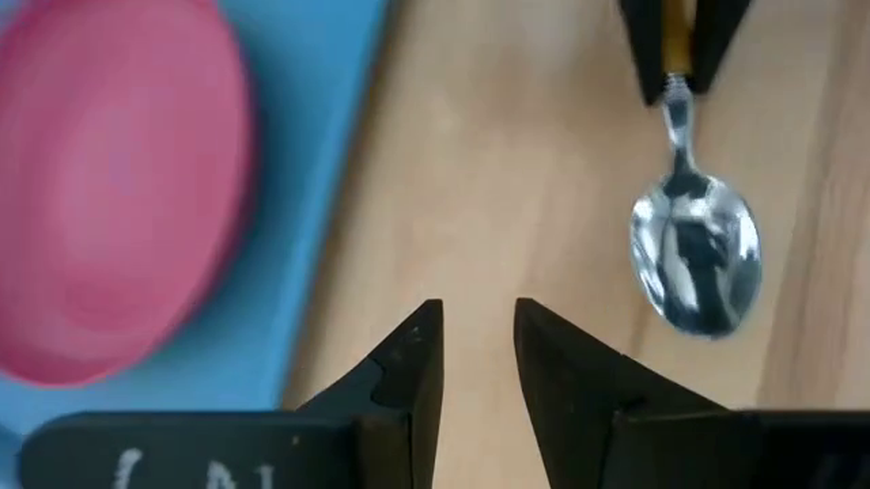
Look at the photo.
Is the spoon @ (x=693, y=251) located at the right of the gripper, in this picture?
yes

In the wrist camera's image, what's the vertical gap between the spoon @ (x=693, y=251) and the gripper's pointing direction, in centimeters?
up: 0.6cm

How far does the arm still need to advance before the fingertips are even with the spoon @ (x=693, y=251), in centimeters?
3.6cm

